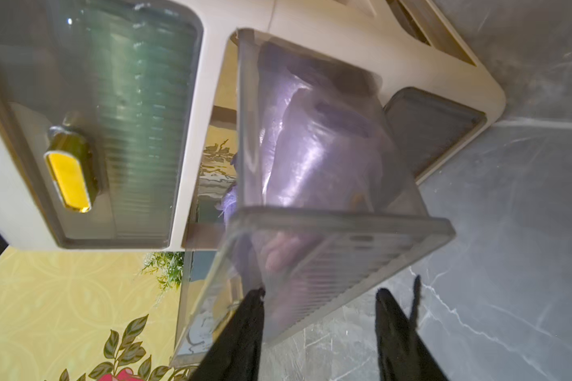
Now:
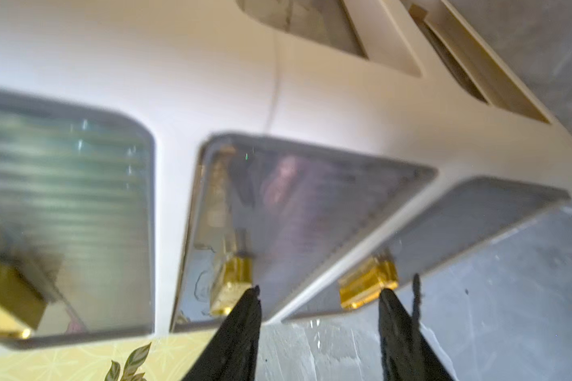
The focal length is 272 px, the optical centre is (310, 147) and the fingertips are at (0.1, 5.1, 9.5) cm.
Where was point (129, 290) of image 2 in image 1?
[157, 191]
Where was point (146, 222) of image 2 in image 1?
[185, 101]
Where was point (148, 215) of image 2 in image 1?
[189, 94]
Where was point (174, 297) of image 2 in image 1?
[191, 200]
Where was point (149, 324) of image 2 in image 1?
[166, 236]
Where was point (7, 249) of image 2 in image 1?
[85, 128]
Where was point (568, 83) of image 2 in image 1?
[487, 35]
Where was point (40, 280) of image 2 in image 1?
[99, 164]
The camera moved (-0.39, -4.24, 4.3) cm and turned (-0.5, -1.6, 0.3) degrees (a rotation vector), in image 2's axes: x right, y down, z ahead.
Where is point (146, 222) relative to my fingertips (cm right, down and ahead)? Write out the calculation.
Same point in image 1: (185, 101)
Lens distortion: small, but non-square pixels can throw off triangulation
Estimated depth ≈ 8.0 cm
Right of the camera ≈ -4.8 cm
Down from the camera ≈ 2.0 cm
Offset = (right, down, depth) - fingertips = (-4.8, 2.0, 8.0) - (0.1, 5.1, 9.5) = (-4.9, -3.1, -1.5) cm
Between the fingers? no
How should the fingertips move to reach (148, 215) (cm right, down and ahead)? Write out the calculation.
Same point in image 1: (189, 94)
Lens distortion: small, but non-square pixels can throw off triangulation
Estimated depth ≈ 7.6 cm
Right of the camera = (x - centre x) × depth / focal length = (148 - 310) × 7.6 / 272 = -4.5 cm
Down from the camera = (y - centre y) × depth / focal length = (215 - 147) × 7.6 / 272 = 1.9 cm
Offset = (right, down, depth) - fingertips = (-4.5, 1.9, 7.6) - (0.1, 5.1, 9.5) = (-4.6, -3.2, -1.9) cm
Between the fingers? no
